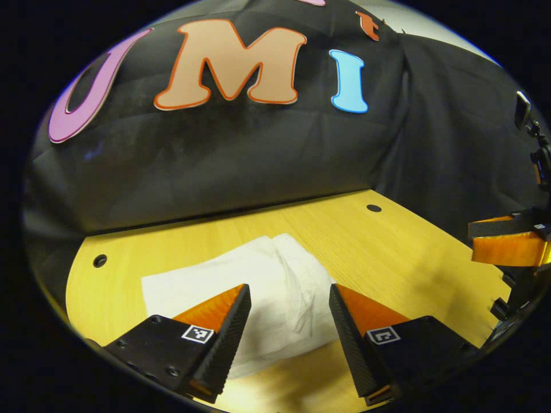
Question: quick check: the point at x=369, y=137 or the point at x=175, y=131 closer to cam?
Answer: the point at x=175, y=131

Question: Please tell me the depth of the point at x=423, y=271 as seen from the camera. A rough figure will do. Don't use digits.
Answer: twenty-five centimetres

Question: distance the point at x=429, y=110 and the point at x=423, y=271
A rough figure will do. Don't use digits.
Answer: seventy-eight centimetres

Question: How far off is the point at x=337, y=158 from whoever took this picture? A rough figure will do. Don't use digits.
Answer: forty-nine centimetres

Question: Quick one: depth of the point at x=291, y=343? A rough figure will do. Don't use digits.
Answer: seventeen centimetres

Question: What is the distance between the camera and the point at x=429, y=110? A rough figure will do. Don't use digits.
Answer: forty-nine centimetres

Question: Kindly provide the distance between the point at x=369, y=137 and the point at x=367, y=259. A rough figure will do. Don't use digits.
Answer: forty-five centimetres

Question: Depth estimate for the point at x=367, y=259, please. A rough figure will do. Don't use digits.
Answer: thirty-one centimetres

